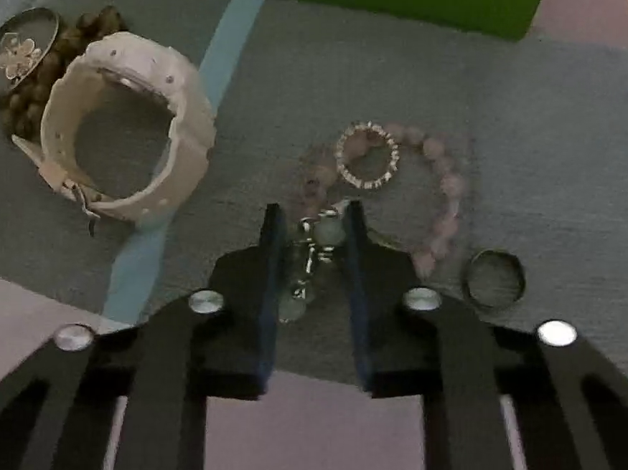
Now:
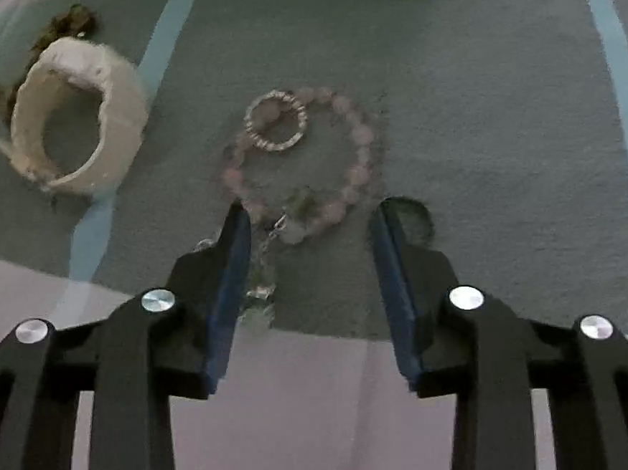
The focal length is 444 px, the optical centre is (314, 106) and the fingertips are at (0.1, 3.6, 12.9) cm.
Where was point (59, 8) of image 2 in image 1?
[92, 0]
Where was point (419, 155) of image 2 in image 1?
[508, 206]
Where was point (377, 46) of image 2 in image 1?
[465, 87]
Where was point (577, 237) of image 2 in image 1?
out of view
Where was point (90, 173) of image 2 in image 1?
[148, 198]
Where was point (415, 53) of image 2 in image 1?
[502, 99]
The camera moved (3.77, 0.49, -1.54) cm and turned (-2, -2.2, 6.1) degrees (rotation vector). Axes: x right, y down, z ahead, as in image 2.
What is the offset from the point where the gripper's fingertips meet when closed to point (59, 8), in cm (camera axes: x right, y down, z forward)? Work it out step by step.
In image 1: (92, 0)
Lens distortion: too large to triangulate
Depth by eye ~ 22.6 cm
Right of the camera ~ -15.1 cm
Down from the camera ~ -5.7 cm
Offset = (right, down, depth) - fingertips = (-15.1, -5.7, 22.6) - (0.1, 3.6, 12.9) = (-15.2, -9.3, 9.7) cm
Between the fingers? no
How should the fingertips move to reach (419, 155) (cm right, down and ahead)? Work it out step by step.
In image 1: (508, 206)
Lens distortion: too large to triangulate
Depth by eye ~ 15.2 cm
Right of the camera = (x - centre x) * depth / focal length = (419 - 314) * 15.2 / 444 = 3.6 cm
Down from the camera = (y - centre y) * depth / focal length = (155 - 106) * 15.2 / 444 = 1.7 cm
Offset = (right, down, depth) - fingertips = (3.6, 1.7, 15.2) - (0.1, 3.6, 12.9) = (3.5, -1.9, 2.3) cm
Between the fingers? no
